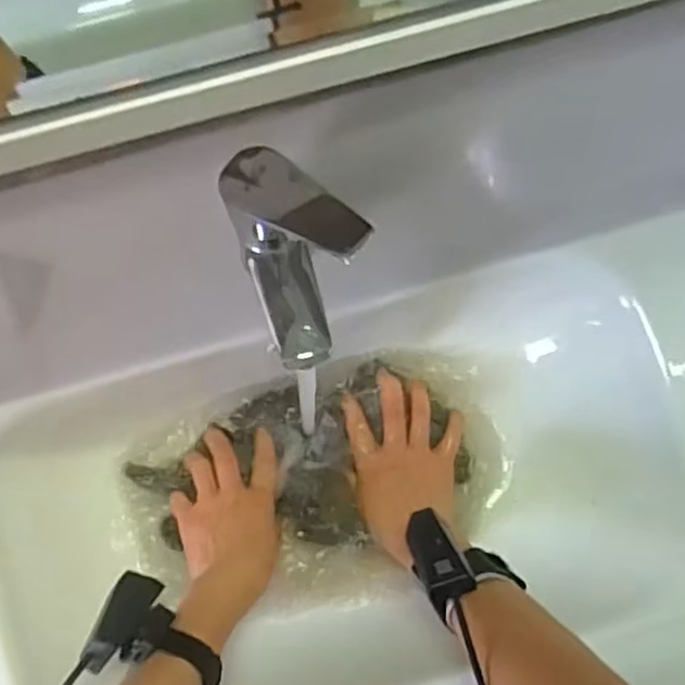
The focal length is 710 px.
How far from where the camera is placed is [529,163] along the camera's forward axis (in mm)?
609

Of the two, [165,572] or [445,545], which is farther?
[165,572]

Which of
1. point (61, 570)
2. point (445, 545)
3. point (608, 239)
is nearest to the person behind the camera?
point (445, 545)

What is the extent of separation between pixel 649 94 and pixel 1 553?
0.60m

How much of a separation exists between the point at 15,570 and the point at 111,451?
132 millimetres

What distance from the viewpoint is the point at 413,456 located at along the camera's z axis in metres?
0.62

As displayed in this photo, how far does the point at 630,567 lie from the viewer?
58.3cm

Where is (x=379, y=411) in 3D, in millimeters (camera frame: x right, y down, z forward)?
(32, 65, 638)

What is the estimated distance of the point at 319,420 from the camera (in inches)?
25.26

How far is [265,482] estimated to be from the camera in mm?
611

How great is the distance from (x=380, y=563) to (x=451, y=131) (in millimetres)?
358

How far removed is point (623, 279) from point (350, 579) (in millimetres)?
345

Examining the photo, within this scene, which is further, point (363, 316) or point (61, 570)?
point (363, 316)

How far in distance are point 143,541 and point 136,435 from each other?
95 mm

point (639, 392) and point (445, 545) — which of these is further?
point (639, 392)

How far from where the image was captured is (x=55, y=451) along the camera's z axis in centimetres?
58.0

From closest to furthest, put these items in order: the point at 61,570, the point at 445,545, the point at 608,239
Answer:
1. the point at 445,545
2. the point at 61,570
3. the point at 608,239

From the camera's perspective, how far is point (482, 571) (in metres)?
0.50

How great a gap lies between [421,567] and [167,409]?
28.8 cm

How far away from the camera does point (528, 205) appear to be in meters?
0.62

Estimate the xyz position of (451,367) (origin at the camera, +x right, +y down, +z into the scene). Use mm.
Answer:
(99, 27, 673)

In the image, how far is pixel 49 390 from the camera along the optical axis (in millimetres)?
563

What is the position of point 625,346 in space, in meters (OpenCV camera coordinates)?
(0.235, 0.009, 0.618)
